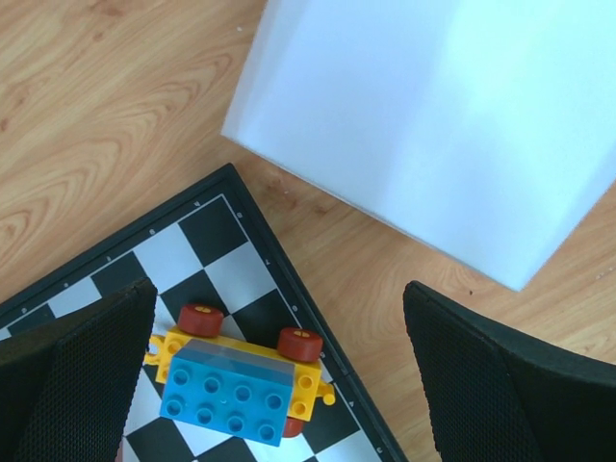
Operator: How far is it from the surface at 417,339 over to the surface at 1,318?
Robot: About 0.282m, straight-line.
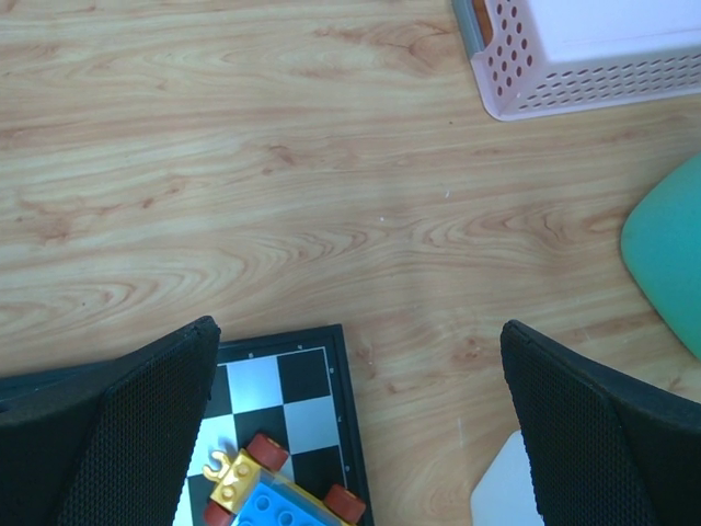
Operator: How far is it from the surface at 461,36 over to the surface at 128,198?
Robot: About 0.331m, straight-line.
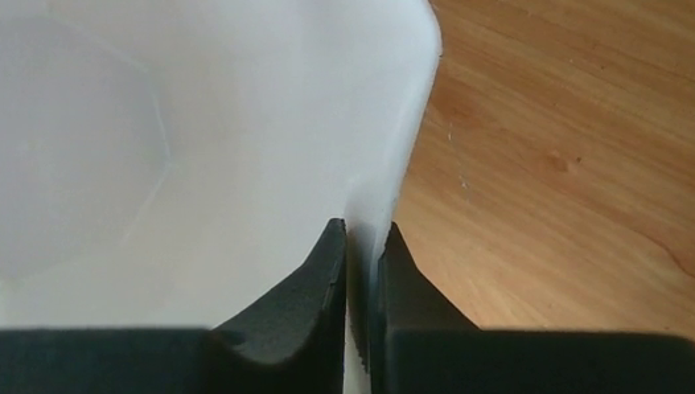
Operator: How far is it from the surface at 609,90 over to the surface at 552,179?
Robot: About 0.040m, straight-line.
